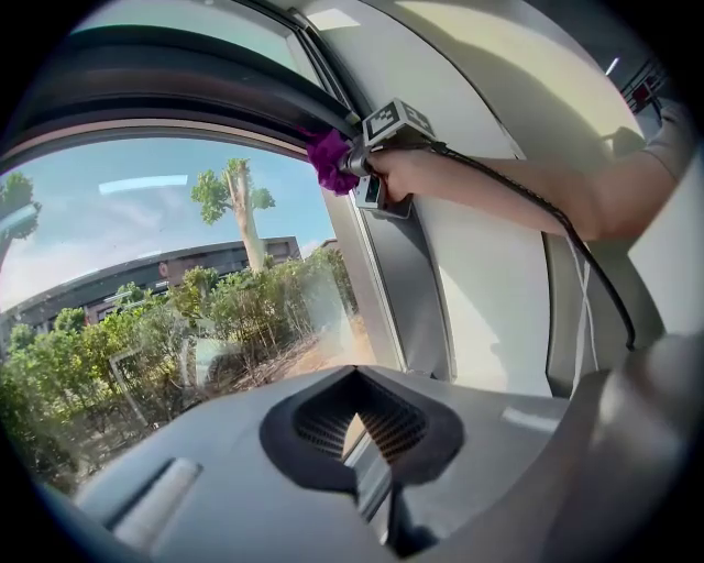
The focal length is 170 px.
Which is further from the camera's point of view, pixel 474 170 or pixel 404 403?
pixel 474 170

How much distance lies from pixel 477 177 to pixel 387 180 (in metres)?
0.114

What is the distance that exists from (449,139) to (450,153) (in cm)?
20.1

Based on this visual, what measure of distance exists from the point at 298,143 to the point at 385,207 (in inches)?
8.61

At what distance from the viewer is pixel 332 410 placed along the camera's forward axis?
0.078m

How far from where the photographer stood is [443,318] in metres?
0.352

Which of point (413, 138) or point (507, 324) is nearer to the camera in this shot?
point (413, 138)

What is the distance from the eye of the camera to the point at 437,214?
32.0 centimetres

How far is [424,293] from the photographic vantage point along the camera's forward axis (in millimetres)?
354

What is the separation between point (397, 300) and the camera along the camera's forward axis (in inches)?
15.16

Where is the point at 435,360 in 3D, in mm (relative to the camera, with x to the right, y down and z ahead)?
(193, 192, 362)

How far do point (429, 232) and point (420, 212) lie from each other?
4.8cm

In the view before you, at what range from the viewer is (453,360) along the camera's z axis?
0.360 m

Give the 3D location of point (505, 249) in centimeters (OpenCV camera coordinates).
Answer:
(29.2, -6.4, 25.7)

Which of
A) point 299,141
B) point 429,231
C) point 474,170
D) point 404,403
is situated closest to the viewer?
point 404,403

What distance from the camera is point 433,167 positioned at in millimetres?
168

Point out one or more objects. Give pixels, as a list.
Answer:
- glass (165, 298)

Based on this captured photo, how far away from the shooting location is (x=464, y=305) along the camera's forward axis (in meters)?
0.330
